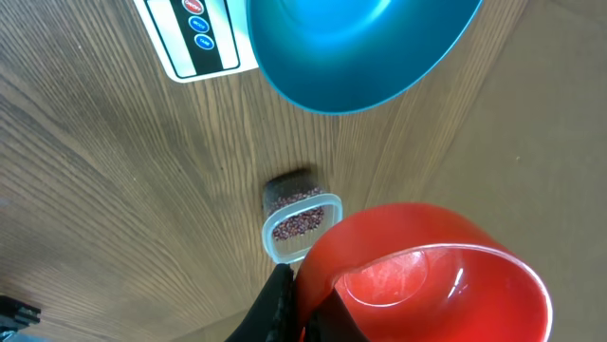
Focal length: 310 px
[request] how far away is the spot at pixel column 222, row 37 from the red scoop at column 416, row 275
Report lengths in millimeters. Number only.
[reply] 227
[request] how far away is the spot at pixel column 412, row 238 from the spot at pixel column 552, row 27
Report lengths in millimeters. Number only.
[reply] 445
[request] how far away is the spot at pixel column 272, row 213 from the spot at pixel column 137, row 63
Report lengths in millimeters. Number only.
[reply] 236
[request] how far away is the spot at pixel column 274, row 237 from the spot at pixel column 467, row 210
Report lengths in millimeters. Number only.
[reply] 386
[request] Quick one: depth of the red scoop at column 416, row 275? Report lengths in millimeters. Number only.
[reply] 102
